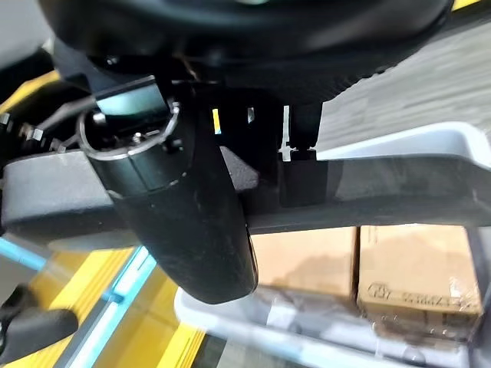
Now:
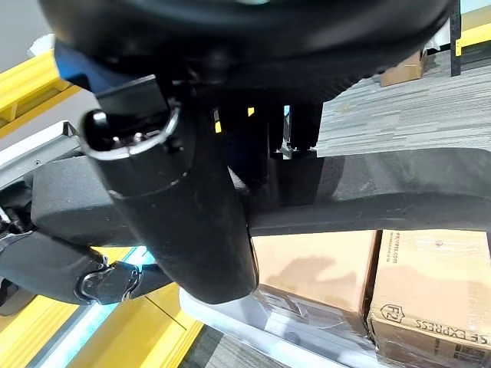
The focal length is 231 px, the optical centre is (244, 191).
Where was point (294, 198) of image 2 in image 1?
moved
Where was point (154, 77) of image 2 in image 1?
on the gripper
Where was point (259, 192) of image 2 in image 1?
moved
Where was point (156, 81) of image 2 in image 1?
on the gripper
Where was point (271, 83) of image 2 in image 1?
on the gripper
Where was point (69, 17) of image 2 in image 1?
on the gripper
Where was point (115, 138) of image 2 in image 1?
on the gripper
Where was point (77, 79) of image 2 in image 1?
on the gripper
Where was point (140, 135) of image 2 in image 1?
on the gripper
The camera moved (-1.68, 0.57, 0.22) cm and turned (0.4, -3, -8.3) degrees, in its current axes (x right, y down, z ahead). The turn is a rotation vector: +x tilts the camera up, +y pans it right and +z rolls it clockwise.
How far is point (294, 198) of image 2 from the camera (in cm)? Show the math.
In image 1: it moved, so can't triangulate
Depth ~ 9.4 cm
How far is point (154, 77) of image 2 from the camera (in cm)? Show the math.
In image 1: it moves with the camera, so can't triangulate
Depth ~ 4.9 cm
